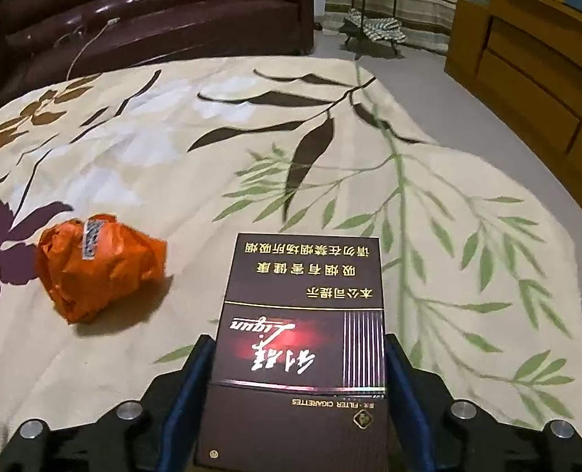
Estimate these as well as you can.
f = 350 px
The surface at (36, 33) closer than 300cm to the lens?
Yes.

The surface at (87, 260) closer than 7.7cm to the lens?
No.

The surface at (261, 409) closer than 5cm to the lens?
No.

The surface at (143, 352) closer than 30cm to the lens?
Yes.

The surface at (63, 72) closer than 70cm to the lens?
No.

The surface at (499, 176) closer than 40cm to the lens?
Yes.

